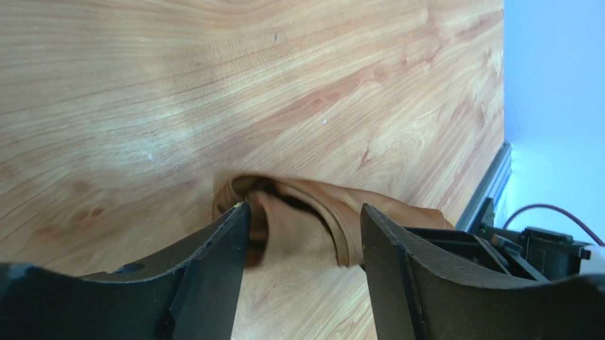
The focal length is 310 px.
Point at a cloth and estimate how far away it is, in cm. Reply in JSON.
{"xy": [305, 227], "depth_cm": 17.4}
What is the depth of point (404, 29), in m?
0.286
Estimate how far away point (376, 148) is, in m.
0.268
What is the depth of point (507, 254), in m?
0.197
